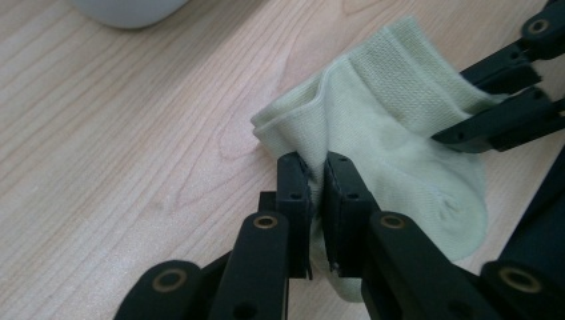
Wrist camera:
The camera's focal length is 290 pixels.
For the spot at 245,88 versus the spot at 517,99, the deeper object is the spot at 245,88.
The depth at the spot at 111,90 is 13.2 cm.
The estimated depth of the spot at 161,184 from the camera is 12.6 cm.
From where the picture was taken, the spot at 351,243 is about 7.5 cm away.
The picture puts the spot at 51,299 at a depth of 11.4 cm.
